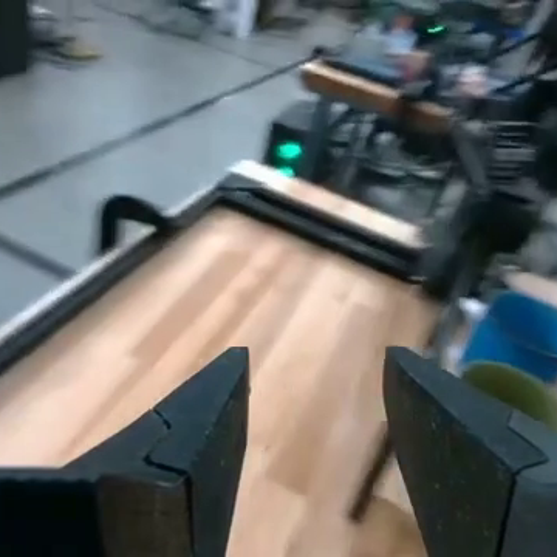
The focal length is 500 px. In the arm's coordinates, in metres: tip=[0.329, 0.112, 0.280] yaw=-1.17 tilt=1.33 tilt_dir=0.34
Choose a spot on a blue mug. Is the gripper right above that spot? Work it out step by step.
Blue mug: pixel (550, 333)
Where the gripper would land: below the picture
Offset right in the picture ≈ 0.265 m
Offset up in the picture ≈ 0.254 m
Picture right, in the arm's axes = (cos(yaw), sin(yaw)) = (cos(-1.17), sin(-1.17)) = (0.390, -0.921)
Picture up, in the arm's axes = (-sin(yaw), cos(yaw)) = (0.921, 0.390)
Move = offset right * picture right + offset up * picture up = 0.265 * (0.390, -0.921) + 0.254 * (0.921, 0.390) = (0.337, -0.145) m
New position = tip + move = (0.329, 0.112) + (0.337, -0.145) = (0.666, -0.033) m
Distance to move = sqrt(0.337^2 + (-0.145)^2) = 0.367 m
Lined up (within 0.02 m)? 0.367 >= 0.02, so no
